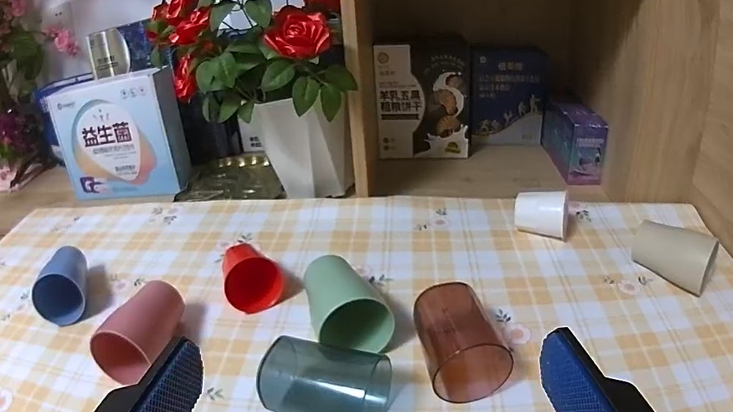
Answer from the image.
### Please say whether the brown cup seen at (x=470, y=364) is too wide for gripper fingers that open to 40 millimetres. Reply YES or NO.
YES.

### Where is the potted rose plant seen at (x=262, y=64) relative to the brown cup seen at (x=470, y=364) in the image, left or right?
Left.

### I need the image direction: is the white vase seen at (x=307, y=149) up or down from the green cup seen at (x=339, y=295) in this shot?
Up.

### Along the camera's depth axis, is the brown cup seen at (x=470, y=364) farther or closer than the potted rose plant?
Closer.

### To put the white vase where the brown cup seen at (x=470, y=364) is, should it go right or left in the photo?
Right.

### Reply with right or left: which side of the brown cup seen at (x=470, y=364) is the green cup seen at (x=339, y=295) on in the image?
Left.

### Against the white vase as a reference, what is the depth of the brown cup seen at (x=470, y=364) relative to the camera? Answer farther or closer.
Closer.

### With respect to the picture, does the white vase head down or up to reach the potted rose plant?
Up.

